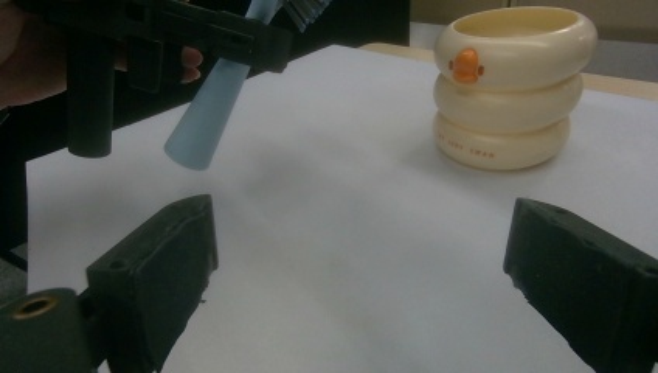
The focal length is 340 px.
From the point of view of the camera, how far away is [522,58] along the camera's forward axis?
0.21m

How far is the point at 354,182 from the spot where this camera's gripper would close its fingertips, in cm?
17.1

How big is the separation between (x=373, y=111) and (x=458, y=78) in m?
0.15

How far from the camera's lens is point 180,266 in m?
0.07

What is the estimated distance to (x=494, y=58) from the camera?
214 mm

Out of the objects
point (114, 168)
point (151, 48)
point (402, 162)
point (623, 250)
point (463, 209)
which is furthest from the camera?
point (114, 168)

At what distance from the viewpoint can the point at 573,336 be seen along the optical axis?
73 mm

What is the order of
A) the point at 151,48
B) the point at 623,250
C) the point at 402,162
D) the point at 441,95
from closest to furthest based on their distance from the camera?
the point at 623,250, the point at 151,48, the point at 441,95, the point at 402,162

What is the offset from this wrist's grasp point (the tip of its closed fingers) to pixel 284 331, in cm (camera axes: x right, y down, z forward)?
(-3.3, 7.2, 7.5)

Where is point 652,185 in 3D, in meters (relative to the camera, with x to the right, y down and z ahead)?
(0.222, -0.001, 0.229)

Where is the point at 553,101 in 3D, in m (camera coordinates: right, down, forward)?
(0.153, -0.058, 0.226)

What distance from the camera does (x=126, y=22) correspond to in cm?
16.2

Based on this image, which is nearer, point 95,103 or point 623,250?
point 623,250

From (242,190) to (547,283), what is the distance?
9.88 inches

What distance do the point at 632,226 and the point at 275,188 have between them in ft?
0.82

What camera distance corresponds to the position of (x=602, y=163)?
0.25m

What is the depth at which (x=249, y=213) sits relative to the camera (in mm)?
270

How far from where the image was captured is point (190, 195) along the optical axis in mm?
302

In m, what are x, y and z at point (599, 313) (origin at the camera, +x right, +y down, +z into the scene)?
(0.055, 0.025, 0.067)

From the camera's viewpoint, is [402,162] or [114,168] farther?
[114,168]

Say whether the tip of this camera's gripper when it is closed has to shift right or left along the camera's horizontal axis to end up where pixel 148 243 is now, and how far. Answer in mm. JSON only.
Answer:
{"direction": "left", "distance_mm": 45}

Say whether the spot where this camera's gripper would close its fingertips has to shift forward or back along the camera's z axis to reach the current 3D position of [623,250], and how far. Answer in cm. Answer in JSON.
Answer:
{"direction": "back", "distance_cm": 4.7}

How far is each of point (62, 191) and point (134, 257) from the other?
36.0cm

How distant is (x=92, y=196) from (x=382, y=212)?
27.8 cm

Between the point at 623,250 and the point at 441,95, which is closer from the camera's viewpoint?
the point at 623,250

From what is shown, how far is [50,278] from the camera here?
0.25m

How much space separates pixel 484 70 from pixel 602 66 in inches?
75.55
